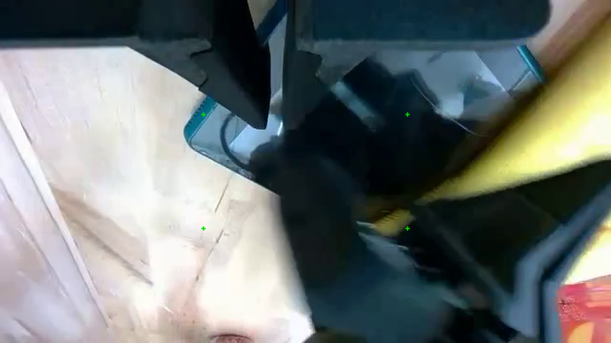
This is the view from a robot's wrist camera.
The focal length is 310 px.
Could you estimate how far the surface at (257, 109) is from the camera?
89 millimeters

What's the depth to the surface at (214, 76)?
68 millimeters

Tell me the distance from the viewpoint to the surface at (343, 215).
90 millimeters

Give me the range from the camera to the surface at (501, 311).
114 millimeters

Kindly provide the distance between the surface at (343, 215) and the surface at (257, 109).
40 millimeters

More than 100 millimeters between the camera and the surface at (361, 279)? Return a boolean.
false

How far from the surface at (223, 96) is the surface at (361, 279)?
60 millimeters

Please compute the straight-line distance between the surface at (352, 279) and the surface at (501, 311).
72 millimeters

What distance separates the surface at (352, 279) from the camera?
82 millimeters

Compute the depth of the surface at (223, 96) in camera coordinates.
79 millimeters

